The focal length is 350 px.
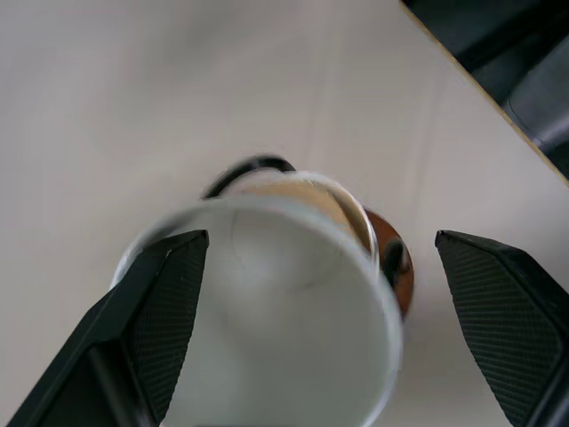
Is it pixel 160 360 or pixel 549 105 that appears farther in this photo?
pixel 549 105

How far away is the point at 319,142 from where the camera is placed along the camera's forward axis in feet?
0.916

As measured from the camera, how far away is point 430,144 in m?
0.257

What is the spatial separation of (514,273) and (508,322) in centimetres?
1.0

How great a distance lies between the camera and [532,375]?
0.064 metres

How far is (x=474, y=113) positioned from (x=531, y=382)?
0.771ft

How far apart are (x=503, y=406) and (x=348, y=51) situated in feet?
0.928

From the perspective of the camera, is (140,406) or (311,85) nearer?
(140,406)

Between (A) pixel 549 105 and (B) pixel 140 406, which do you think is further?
(A) pixel 549 105

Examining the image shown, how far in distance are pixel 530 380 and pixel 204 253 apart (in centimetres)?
8.0

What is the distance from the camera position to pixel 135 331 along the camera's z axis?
0.195 feet

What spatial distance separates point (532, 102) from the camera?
42.2 cm

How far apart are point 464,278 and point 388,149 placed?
18.9 cm

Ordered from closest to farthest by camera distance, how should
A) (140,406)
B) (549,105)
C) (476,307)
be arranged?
(140,406)
(476,307)
(549,105)

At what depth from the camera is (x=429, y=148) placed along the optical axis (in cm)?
25.6

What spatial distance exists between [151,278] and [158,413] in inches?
1.05

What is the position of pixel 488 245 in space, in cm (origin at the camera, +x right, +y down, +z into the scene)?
(4.7, 0.7, 8.2)

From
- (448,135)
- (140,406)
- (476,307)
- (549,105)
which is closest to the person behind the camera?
(140,406)

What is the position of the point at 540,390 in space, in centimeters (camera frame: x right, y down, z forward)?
(4.6, 3.2, 6.2)

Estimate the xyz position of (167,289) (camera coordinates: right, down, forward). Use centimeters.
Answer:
(-2.4, 1.5, 7.2)

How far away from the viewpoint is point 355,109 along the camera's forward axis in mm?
279

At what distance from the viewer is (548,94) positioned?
0.396 metres

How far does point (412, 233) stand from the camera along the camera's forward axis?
243 mm
